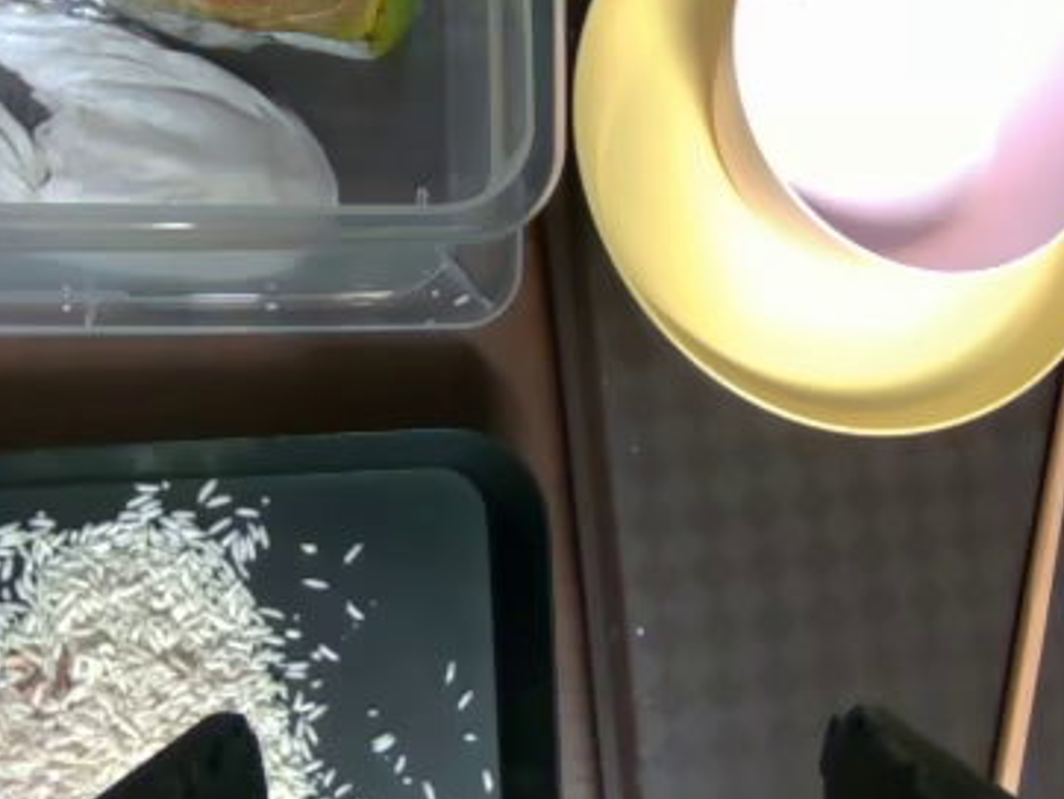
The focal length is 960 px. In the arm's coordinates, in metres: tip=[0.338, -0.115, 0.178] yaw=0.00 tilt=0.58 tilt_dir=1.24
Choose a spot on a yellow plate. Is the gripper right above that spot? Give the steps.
Yellow plate: pixel (871, 348)
Going straight down, the gripper lands at: (398, 592)
Error right in the picture: about 0.148 m
Error up in the picture: about 0.077 m
Picture right, in the arm's axes = (cos(yaw), sin(yaw)) = (cos(0.00), sin(0.00)) = (1.000, 0.000)
Picture up, in the arm's axes = (-sin(yaw), cos(yaw)) = (0.000, 1.000)
Move = error right * picture right + error up * picture up = 0.148 * (1.000, 0.000) + 0.077 * (0.000, 1.000) = (0.148, 0.077) m
New position = tip + move = (0.338, -0.115) + (0.148, 0.077) = (0.486, -0.038) m
Distance to move = sqrt(0.148^2 + 0.077^2) = 0.167 m
Lined up (within 0.02 m)? 0.167 >= 0.02, so no
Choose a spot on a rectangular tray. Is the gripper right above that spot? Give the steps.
Rectangular tray: pixel (800, 553)
Going straight down, the gripper lands at: (398, 592)
Error right in the picture: about 0.124 m
Error up in the picture: about 0.011 m
Picture right, in the arm's axes = (cos(yaw), sin(yaw)) = (cos(0.00), sin(0.00)) = (1.000, 0.000)
Picture up, in the arm's axes = (-sin(yaw), cos(yaw)) = (0.000, 1.000)
Move = error right * picture right + error up * picture up = 0.124 * (1.000, 0.000) + 0.011 * (0.000, 1.000) = (0.124, 0.011) m
New position = tip + move = (0.338, -0.115) + (0.124, 0.011) = (0.462, -0.104) m
Distance to move = sqrt(0.124^2 + 0.011^2) = 0.124 m
Lined up (within 0.02 m)? 0.124 >= 0.02, so no
